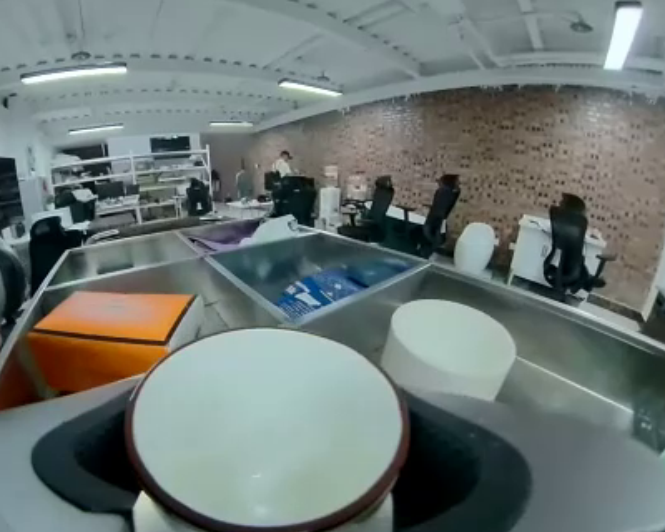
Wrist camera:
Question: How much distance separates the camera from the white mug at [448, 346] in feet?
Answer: 0.5

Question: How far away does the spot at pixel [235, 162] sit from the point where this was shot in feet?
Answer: 18.1

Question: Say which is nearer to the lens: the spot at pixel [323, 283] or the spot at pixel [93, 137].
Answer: spot at pixel [323, 283]

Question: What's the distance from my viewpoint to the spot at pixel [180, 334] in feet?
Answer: 0.6

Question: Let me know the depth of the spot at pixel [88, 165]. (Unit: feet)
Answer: 11.9

